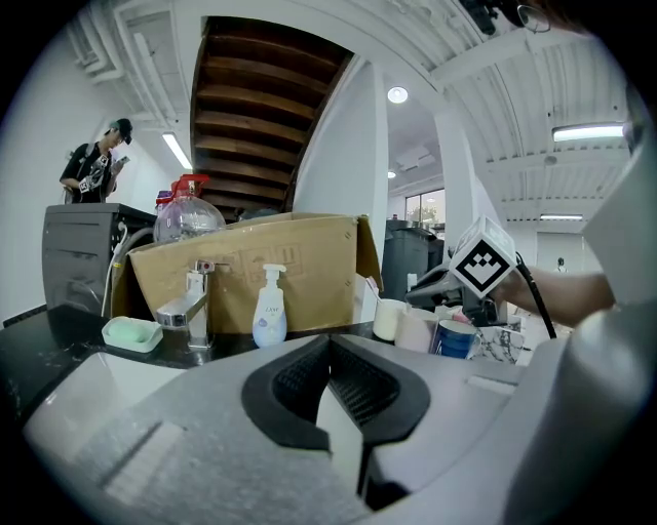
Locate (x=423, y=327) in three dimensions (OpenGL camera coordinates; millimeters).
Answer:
(194, -137, -271)

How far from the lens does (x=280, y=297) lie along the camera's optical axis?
289 millimetres

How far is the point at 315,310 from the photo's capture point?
0.379 metres

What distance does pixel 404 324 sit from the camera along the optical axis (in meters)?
0.298

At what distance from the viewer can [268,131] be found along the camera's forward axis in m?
1.243

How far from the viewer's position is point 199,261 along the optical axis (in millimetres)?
223

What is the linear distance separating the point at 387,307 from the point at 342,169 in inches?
41.01

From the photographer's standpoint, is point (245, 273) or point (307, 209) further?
point (307, 209)

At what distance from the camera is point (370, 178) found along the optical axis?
2.499 ft

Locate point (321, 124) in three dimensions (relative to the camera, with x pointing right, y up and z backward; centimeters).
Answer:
(-7.6, 168.8, -154.9)

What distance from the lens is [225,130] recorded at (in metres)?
1.120

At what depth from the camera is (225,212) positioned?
1.889 metres

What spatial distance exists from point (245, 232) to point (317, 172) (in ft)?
4.926

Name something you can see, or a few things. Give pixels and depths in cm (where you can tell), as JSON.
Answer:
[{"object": "mint-green soap dish", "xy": [132, 333]}, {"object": "shiny metal tap", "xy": [189, 303], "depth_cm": 17.3}, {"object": "white pump bottle", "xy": [270, 314], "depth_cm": 26.8}]

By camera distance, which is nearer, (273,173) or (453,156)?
(453,156)

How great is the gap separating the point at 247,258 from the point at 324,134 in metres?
1.819

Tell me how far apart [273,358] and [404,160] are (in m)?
4.126

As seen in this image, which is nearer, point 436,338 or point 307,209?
point 436,338
